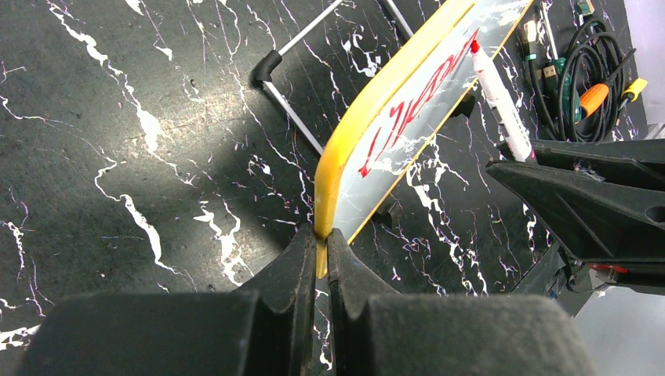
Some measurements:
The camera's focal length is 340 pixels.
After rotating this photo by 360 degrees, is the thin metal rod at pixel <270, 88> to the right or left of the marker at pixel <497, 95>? left
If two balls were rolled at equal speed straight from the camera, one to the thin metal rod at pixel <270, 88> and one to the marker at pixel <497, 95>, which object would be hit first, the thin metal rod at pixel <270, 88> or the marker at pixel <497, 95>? the marker
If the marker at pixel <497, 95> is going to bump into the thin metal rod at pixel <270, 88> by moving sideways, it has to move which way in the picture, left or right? left
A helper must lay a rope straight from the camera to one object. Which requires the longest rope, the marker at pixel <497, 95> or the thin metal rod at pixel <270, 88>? the thin metal rod
